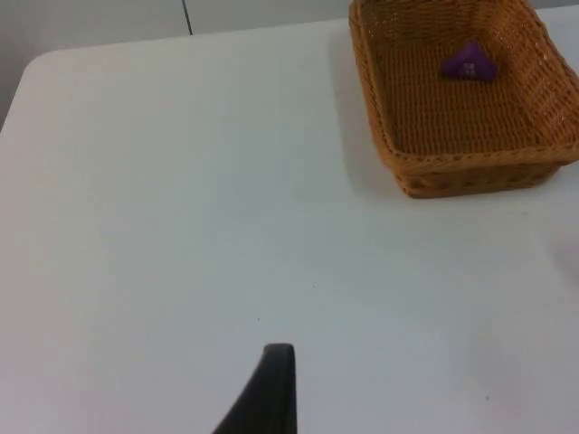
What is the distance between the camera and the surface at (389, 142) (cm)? Along the camera's viewing axis, the surface at (389, 142) is 50.1 cm out.
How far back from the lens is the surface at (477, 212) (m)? Looking through the camera, the surface at (477, 212) is about 0.527 m away.
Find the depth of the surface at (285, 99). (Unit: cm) Looking through the camera, the surface at (285, 99) is about 66.4 cm away.
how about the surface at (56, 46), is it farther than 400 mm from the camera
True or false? True.
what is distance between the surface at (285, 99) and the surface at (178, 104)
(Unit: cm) The distance separating the surface at (285, 99) and the surface at (178, 104) is roughly 12.9 cm.
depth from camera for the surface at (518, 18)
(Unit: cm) From the lens, the surface at (518, 18) is about 63.2 cm away.
